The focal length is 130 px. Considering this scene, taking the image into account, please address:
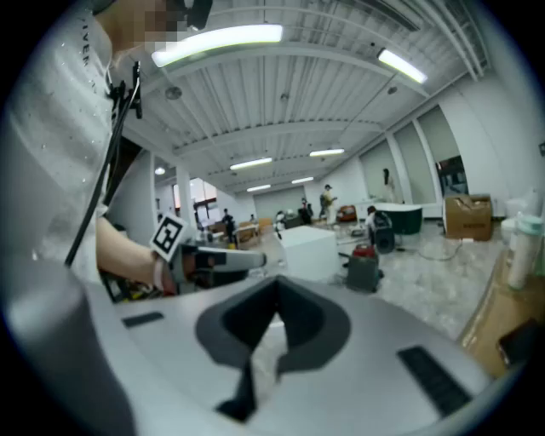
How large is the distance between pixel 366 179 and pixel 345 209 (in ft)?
5.17

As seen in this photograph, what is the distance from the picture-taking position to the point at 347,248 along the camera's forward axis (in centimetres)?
244.3

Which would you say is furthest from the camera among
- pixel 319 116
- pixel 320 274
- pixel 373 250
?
pixel 319 116

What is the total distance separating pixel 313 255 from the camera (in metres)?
1.59

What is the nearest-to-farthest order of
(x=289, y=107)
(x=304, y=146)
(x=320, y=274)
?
1. (x=320, y=274)
2. (x=289, y=107)
3. (x=304, y=146)

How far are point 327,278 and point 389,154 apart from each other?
166.03 inches

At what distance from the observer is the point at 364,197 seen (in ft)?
15.09

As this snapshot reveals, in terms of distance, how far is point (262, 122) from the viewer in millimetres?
2367

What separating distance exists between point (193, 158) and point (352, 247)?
14.718 ft

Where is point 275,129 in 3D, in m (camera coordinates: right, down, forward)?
(-0.019, -1.837, 2.480)

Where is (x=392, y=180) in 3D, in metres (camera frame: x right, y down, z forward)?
(3.275, -0.976, 2.827)

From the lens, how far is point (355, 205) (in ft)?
15.01

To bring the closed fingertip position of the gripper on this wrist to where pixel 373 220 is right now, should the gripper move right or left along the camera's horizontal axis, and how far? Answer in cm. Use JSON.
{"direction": "right", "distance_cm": 172.8}

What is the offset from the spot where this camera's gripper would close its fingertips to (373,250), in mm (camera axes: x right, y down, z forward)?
(1015, 324, 1013)

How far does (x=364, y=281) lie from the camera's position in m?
1.02

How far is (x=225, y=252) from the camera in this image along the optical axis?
17.8 centimetres

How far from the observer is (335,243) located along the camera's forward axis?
163.7 centimetres

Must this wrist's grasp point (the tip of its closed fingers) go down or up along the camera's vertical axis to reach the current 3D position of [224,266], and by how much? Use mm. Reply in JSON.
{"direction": "down", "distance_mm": 25}

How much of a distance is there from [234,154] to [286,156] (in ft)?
5.93

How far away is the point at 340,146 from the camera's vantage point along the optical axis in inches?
158.51

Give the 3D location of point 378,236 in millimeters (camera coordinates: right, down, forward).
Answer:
(1688, 360, 1775)

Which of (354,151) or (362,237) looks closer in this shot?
(362,237)

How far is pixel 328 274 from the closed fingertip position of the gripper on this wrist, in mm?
1848

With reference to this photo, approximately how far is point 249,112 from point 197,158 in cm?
206.0

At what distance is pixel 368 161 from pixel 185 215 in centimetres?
613.0

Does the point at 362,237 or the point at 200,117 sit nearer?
the point at 200,117

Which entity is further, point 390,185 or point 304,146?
point 304,146
